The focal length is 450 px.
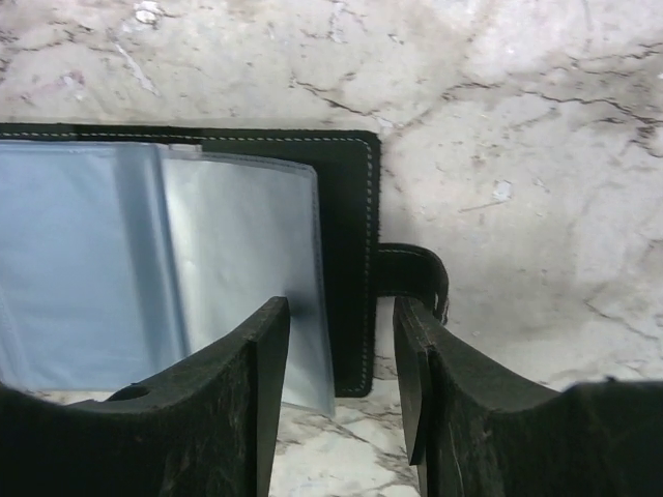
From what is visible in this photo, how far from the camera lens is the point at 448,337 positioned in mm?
104

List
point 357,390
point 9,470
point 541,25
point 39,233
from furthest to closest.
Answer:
point 357,390 → point 39,233 → point 541,25 → point 9,470

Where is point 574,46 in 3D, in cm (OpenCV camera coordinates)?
(7.9, -6.6, 13.9)

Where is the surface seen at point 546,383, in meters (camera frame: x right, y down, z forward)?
(0.092, 0.058, 0.185)

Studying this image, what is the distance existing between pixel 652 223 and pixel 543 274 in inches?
1.72

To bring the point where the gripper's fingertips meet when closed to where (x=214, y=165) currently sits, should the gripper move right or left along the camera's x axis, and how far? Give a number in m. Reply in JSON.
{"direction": "left", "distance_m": 0.042}

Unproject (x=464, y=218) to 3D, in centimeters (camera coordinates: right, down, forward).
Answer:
(4.9, -1.1, 16.1)

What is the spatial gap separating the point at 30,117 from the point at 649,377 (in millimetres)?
257

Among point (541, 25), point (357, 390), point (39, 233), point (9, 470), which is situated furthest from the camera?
point (357, 390)

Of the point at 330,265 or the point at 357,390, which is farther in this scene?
the point at 357,390

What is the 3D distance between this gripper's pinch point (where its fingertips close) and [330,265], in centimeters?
2.0

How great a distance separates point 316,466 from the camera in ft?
0.673

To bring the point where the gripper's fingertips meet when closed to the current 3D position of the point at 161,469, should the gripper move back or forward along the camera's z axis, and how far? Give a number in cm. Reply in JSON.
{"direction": "back", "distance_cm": 9.3}

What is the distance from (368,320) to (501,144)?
0.080 m

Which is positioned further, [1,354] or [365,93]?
[1,354]

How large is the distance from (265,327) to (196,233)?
2.36 inches

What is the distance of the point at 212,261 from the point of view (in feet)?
0.532

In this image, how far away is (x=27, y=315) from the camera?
17.1 centimetres

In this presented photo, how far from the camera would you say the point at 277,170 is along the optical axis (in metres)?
0.147

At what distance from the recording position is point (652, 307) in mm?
170

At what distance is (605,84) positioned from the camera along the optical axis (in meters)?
0.143

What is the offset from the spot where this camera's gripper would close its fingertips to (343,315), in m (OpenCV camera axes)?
(0.001, 0.006, 0.021)

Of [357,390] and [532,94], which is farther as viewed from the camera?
[357,390]

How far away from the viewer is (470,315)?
0.573 feet

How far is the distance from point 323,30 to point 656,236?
142mm

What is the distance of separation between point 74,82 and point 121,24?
25 millimetres

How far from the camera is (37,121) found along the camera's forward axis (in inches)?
6.15
